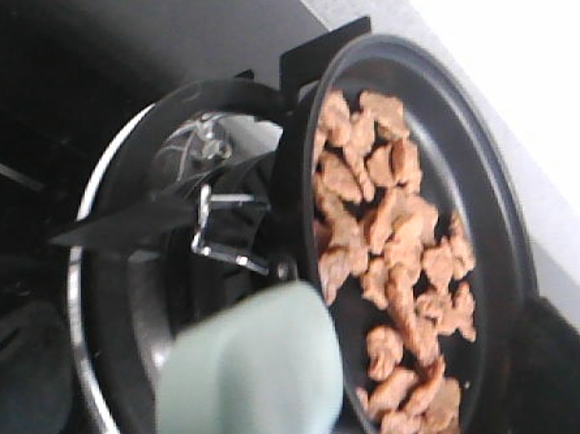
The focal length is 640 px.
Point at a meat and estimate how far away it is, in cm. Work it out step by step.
Location: (383, 343)
Opposite edges: (384, 326), (384, 379)
Size in pixels = 379 - 326 = 53 px
Actual size ≈ 1.8 cm
Distance from the camera = focal length × actual size / size in pixels = 640 × 1.8 / 53 = 21.7 cm
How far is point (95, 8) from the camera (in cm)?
24.1
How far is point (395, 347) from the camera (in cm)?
22.5
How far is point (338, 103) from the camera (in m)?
0.22
